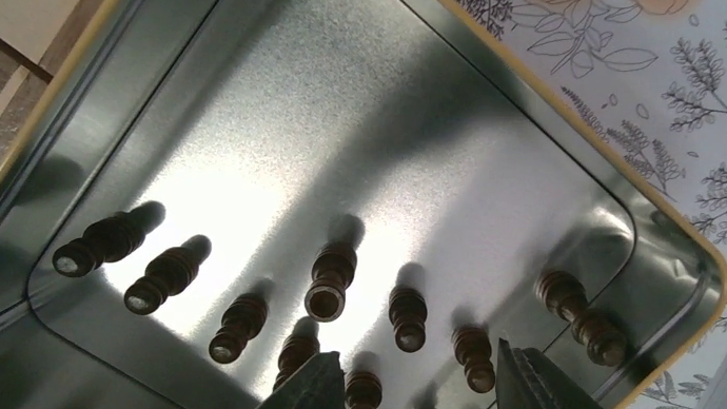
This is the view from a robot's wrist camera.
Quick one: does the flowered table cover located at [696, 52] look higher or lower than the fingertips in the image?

higher

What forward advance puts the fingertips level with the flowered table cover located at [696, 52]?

112 mm

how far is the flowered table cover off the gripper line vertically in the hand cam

up: 54 mm

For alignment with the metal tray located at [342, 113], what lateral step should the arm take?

left: 33 mm

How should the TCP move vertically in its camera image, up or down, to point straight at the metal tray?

up

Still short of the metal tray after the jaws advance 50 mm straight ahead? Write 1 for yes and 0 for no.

1

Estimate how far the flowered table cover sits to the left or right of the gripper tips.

right: 100 mm

